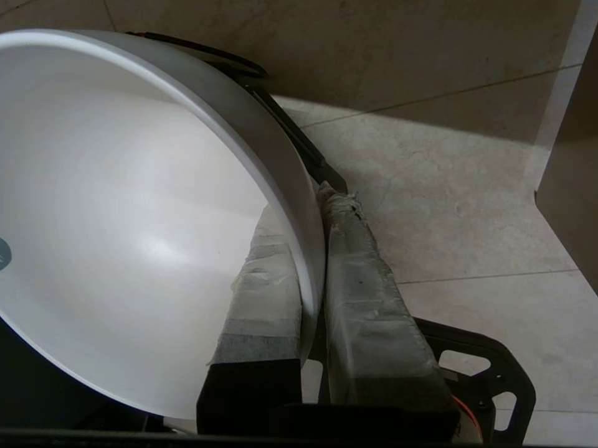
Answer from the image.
- What depth does the camera see pixel (311, 70) at? [millimetres] Number only.
= 654
- Calculate the distance from pixel (311, 70) to pixel (406, 188). [millimetres] Number only.
= 256
- How far off is pixel (488, 59) from whoever took this picture? [millimetres] Number only.
= 596
